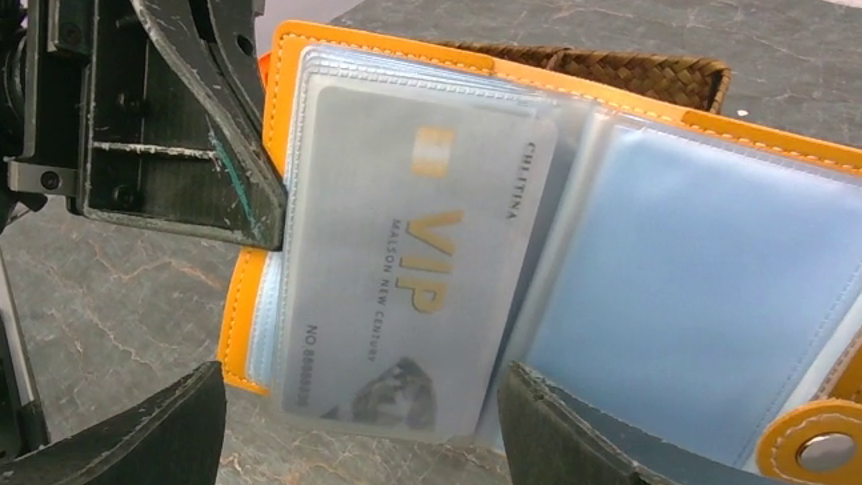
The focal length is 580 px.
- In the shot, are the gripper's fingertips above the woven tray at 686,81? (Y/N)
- N
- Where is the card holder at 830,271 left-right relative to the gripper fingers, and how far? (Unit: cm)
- 9.8 cm right
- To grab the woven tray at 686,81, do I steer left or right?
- right
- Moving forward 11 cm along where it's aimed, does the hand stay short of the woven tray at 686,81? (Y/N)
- Y
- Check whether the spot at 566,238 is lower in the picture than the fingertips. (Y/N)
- N
